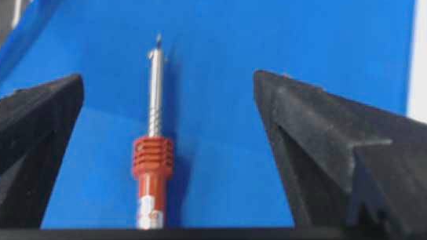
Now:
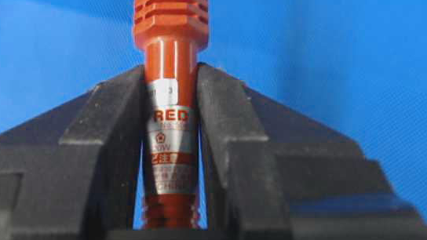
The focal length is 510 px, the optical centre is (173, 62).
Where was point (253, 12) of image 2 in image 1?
[203, 119]
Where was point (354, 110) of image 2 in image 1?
[264, 187]
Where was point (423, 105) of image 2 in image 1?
hidden
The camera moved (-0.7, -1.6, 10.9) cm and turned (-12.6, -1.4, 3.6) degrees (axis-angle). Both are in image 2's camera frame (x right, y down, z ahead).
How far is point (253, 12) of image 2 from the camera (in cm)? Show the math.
In image 1: (203, 119)
Lens distortion: small
Corrected for the turn = (203, 119) rotated by (12.6, 1.4, -3.6) degrees = (216, 4)
Parallax in x = 216 − 253 = -37 px
Pixels from centre = 216 − 173 = 43 px
Depth = (focal length × move right − pixels from centre × move ahead) / parallax = (510 × (-0.7) − 43 × 10.9) / (-37) = (-357 − 468.7) / (-37) = -825.7 / (-37) = 22.3 cm
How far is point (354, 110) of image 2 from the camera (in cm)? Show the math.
In image 1: (264, 187)
Lens distortion: small
Corrected for the turn = (264, 187) rotated by (12.6, 1.4, -3.6) degrees = (278, 67)
Parallax in x = 278 − 354 = -76 px
Pixels from centre = 278 − 173 = 105 px
Depth = (focal length × move right − pixels from centre × move ahead) / parallax = (510 × (-0.7) − 105 × 10.9) / (-76) = (-357 − 1144.5) / (-76) = -1501.5 / (-76) = 19.8 cm
